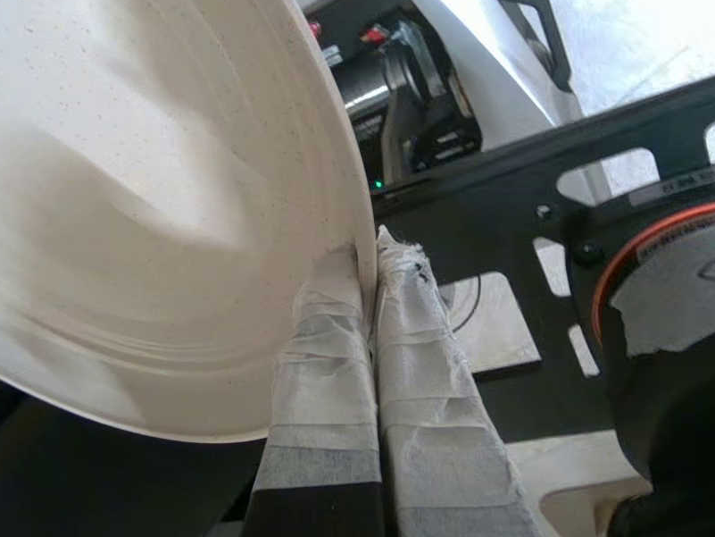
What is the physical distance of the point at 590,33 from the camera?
0.962 m

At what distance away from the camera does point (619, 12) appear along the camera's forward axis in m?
0.935

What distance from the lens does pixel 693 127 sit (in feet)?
0.706

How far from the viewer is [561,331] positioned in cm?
27.0

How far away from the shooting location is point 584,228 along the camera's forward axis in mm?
235

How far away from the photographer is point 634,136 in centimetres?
22.0

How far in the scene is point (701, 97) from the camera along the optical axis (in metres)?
0.210

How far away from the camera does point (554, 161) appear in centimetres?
23.0
